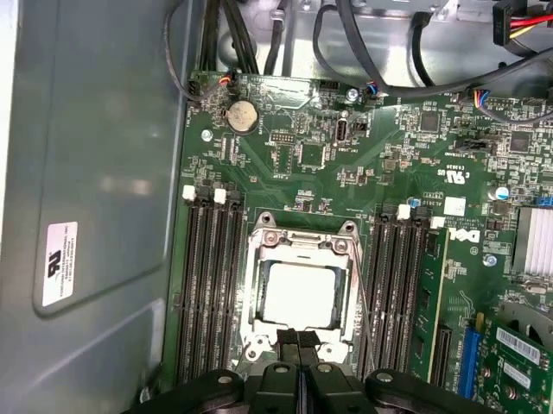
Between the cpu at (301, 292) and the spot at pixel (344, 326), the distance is 3.8 centimetres.
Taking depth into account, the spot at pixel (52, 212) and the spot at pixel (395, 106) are 20.1 centimetres apart.
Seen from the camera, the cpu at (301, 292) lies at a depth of 22.3 centimetres.
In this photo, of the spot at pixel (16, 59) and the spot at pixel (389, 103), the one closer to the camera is the spot at pixel (16, 59).
